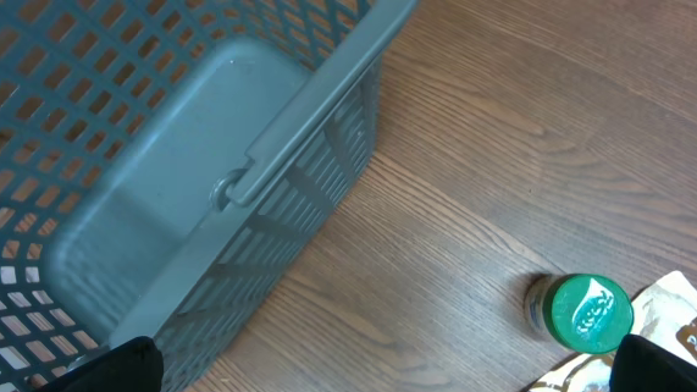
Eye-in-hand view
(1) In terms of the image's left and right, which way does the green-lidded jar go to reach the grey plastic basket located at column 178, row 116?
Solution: Left
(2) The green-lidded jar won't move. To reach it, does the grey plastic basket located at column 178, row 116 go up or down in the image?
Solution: Down
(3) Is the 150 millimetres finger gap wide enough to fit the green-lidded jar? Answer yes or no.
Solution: Yes
